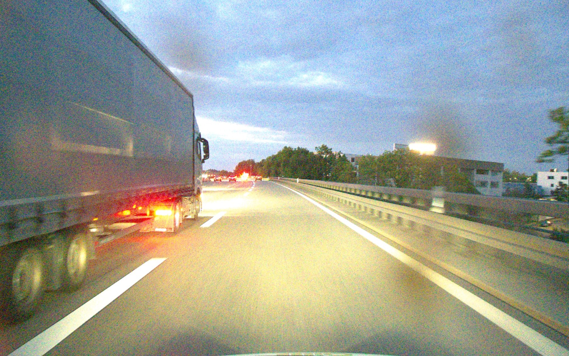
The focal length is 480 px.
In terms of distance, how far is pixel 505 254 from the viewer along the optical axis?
846 cm

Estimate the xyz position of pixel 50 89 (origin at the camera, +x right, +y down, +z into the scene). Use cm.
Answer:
(-272, -93, 546)

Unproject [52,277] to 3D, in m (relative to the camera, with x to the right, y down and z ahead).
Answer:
(-2.79, 1.14, 5.64)

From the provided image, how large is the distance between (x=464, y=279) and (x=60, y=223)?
5.46 metres

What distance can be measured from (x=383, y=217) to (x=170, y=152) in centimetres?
775

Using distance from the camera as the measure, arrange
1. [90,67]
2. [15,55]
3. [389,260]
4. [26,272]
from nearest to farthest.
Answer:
[15,55], [26,272], [90,67], [389,260]

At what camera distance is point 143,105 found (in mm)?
9417

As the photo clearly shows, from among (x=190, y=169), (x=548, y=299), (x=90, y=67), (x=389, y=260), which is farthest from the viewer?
(x=190, y=169)

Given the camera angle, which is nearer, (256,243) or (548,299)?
(548,299)

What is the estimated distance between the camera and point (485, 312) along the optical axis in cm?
523

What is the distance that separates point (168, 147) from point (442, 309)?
7.91m

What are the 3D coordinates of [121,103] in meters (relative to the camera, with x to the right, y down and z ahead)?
(-2.84, -1.15, 8.13)

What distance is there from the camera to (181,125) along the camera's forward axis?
13.4 m

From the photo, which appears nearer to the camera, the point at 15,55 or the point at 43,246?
the point at 15,55

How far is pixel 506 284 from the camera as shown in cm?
624

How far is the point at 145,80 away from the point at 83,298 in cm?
494

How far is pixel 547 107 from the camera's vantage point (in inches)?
1320

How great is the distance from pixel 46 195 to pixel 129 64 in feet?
12.8

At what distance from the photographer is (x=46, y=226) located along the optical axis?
532 centimetres

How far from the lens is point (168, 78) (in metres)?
11.6

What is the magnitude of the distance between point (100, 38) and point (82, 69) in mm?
759

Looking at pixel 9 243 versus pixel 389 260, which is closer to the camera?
pixel 9 243

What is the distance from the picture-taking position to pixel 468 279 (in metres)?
6.89
